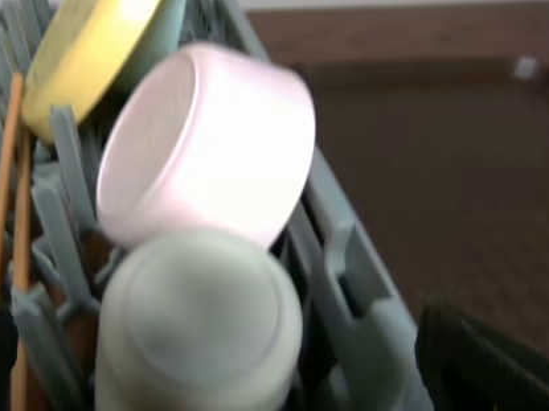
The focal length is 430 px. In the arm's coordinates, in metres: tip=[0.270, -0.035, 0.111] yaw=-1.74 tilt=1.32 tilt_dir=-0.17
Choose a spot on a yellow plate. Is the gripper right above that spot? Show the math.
Yellow plate: at (103, 27)
Where the gripper would land: (205, 368)
Offset right in the image ≈ -0.053 m
Offset up in the image ≈ 0.155 m
Image right, in the arm's axes = (cos(yaw), sin(yaw)) = (cos(-1.74), sin(-1.74)) = (-0.168, -0.986)
Image up, in the arm's axes = (-sin(yaw), cos(yaw)) = (0.986, -0.168)
Move = offset right × image right + offset up × image up = -0.053 × (-0.168, -0.986) + 0.155 × (0.986, -0.168) = (0.162, 0.026) m
Target = tip + move = (0.270, -0.035) + (0.162, 0.026) = (0.432, -0.009) m
Length of the move = √(0.162² + 0.026²) = 0.164 m
Lined up (within 0.02 m)? 0.164 ≥ 0.02, so no
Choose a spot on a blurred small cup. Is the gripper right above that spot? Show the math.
Blurred small cup: at (195, 319)
Where the gripper would land: (205, 368)
Offset right in the image ≈ -0.002 m
Offset up in the image ≈ 0.013 m
Image right, in the arm's axes = (cos(yaw), sin(yaw)) = (cos(-1.74), sin(-1.74)) = (-0.168, -0.986)
Image up, in the arm's axes = (-sin(yaw), cos(yaw)) = (0.986, -0.168)
Move = offset right × image right + offset up × image up = -0.002 × (-0.168, -0.986) + 0.013 × (0.986, -0.168) = (0.013, 0.000) m
Target = tip + move = (0.270, -0.035) + (0.013, 0.000) = (0.283, -0.035) m
Length of the move = √(0.013² + 0.000²) = 0.013 m
Lined up (within 0.02 m)? 0.013 < 0.02, so yes
